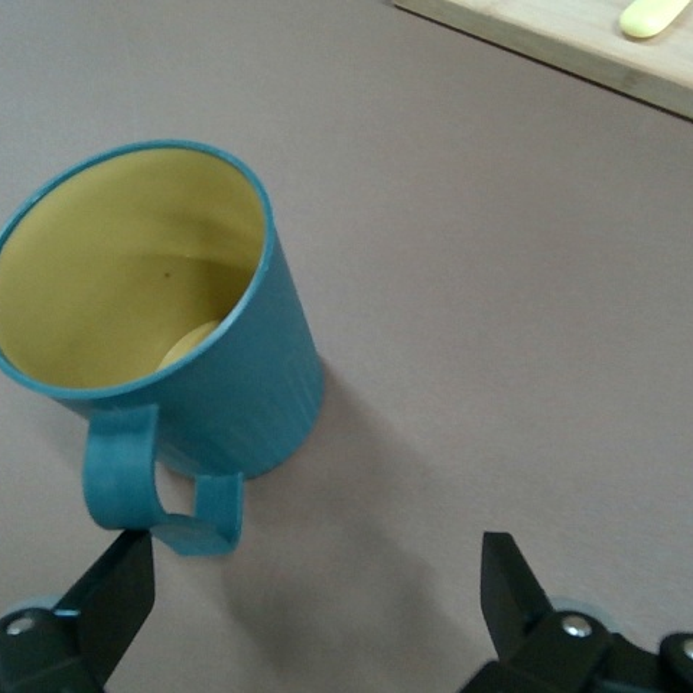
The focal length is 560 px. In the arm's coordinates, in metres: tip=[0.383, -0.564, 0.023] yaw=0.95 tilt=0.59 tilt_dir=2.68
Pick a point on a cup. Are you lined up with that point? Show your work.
Cup: pixel (137, 302)
Going straight down, the gripper lands at: (335, 578)
Gap right in the image: about -0.063 m
Gap up in the image: about 0.088 m
Image right, in the arm's axes = (cos(yaw), sin(yaw)) = (cos(0.95), sin(0.95)) = (0.582, 0.813)
Image up, in the arm's axes = (-sin(yaw), cos(yaw)) = (-0.813, 0.582)
Move = gap right * image right + gap up * image up = -0.063 * (0.582, 0.813) + 0.088 * (-0.813, 0.582) = (-0.108, 0.000) m
Target = tip + move = (0.383, -0.564) + (-0.108, 0.000) = (0.275, -0.564) m
Distance to move = sqrt((-0.108)^2 + 0.000^2) = 0.108 m
Lined up (within 0.02 m)? 0.108 >= 0.02, so no
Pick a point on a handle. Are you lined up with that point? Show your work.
Handle: pixel (119, 475)
Going straight down, the gripper lands at: (335, 578)
Gap right in the image: about -0.037 m
Gap up in the image: about 0.013 m
Image right, in the arm's axes = (cos(yaw), sin(yaw)) = (cos(0.95), sin(0.95)) = (0.582, 0.813)
Image up, in the arm's axes = (-sin(yaw), cos(yaw)) = (-0.813, 0.582)
Move = gap right * image right + gap up * image up = -0.037 * (0.582, 0.813) + 0.013 * (-0.813, 0.582) = (-0.032, -0.023) m
Target = tip + move = (0.383, -0.564) + (-0.032, -0.023) = (0.351, -0.587) m
Distance to move = sqrt((-0.032)^2 + (-0.023)^2) = 0.039 m
Lined up (within 0.02 m)? 0.039 >= 0.02, so no
